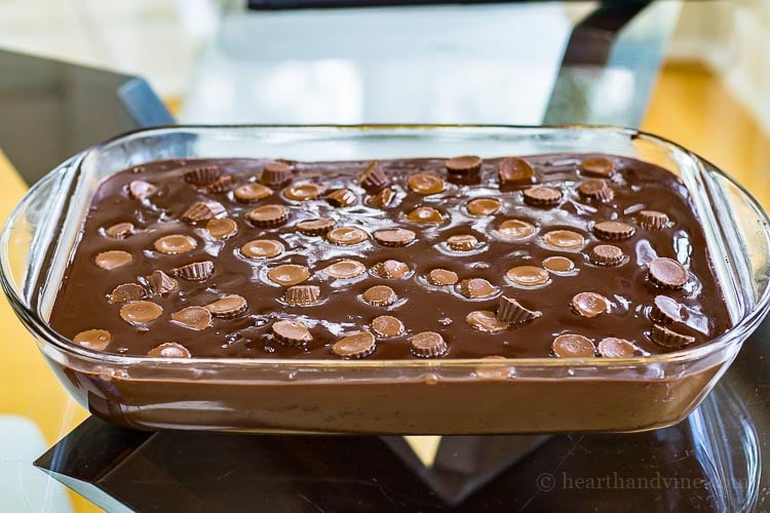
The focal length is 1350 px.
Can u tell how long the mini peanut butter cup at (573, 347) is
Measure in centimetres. 2.0
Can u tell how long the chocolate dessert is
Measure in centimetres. 32.3
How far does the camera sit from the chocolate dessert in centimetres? 67.5
